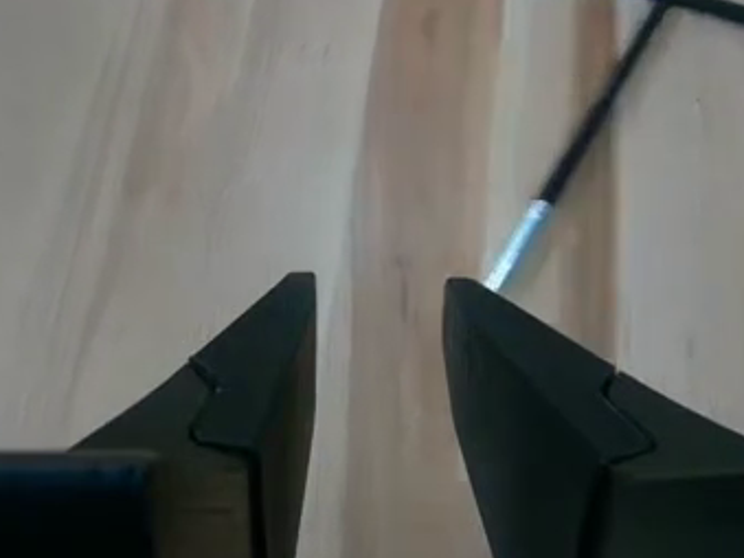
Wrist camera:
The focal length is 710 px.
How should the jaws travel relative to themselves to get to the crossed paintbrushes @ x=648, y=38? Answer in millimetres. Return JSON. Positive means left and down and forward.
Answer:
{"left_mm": -108, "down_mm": -21, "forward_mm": 168}
